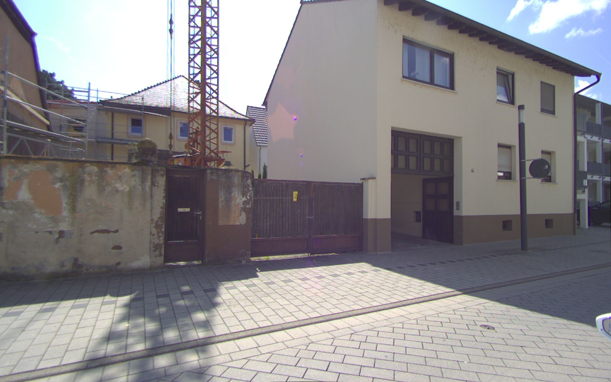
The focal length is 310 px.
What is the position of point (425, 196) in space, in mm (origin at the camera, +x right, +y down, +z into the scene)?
(4675, 112, 12417)

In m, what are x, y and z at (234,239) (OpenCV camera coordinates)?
(-1.72, 1.04, 7.34)

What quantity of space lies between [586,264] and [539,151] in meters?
7.63

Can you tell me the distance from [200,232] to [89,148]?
18379 mm

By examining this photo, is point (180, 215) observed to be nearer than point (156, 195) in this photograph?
No

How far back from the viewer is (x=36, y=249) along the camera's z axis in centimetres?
564

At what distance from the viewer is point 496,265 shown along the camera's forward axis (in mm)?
7548

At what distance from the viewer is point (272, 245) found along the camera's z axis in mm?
8081

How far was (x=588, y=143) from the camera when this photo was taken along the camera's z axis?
1099 inches

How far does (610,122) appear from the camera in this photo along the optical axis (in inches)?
1281

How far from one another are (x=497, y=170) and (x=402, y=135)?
561cm

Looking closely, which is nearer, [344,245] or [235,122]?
[344,245]

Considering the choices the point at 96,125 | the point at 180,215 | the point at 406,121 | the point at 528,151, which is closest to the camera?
the point at 180,215

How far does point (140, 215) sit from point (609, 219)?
24.1 meters

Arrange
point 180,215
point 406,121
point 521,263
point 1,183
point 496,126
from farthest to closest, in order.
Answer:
point 496,126, point 406,121, point 521,263, point 180,215, point 1,183

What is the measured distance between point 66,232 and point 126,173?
4.77 feet

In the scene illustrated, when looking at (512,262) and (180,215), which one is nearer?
(180,215)

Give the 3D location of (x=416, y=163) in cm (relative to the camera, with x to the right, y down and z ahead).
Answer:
(364, -95, 1047)

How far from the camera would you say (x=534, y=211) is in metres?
13.1

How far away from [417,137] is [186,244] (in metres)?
7.83

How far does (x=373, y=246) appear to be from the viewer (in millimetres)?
9120

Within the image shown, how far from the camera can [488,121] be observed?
462 inches

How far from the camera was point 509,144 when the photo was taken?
12.6 metres
